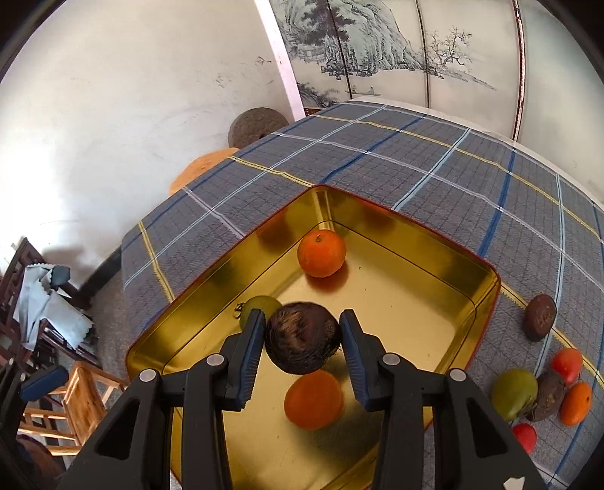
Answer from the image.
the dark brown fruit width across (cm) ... 3.3
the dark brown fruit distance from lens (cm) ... 9.5
